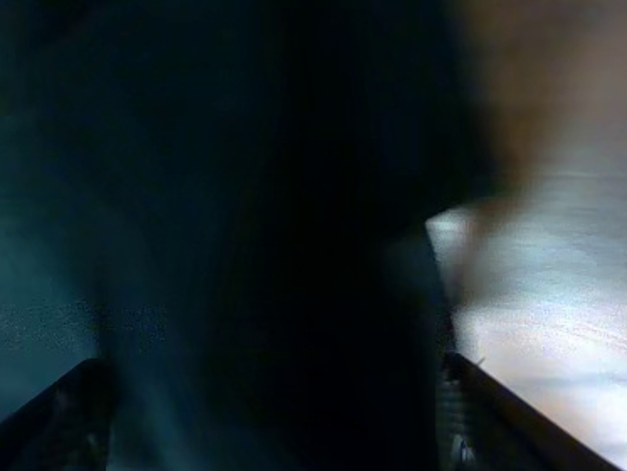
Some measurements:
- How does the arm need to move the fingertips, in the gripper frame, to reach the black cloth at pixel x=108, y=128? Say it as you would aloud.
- Left three centimetres, up four centimetres, forward two centimetres.
